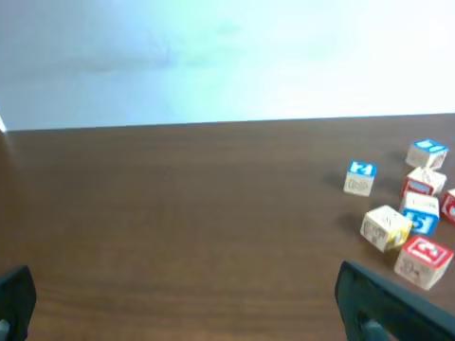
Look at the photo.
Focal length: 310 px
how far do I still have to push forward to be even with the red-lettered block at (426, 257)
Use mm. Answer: 139 mm
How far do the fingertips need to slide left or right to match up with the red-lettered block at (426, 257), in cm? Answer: right: 21.2 cm
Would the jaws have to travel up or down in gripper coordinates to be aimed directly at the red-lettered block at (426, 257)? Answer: down
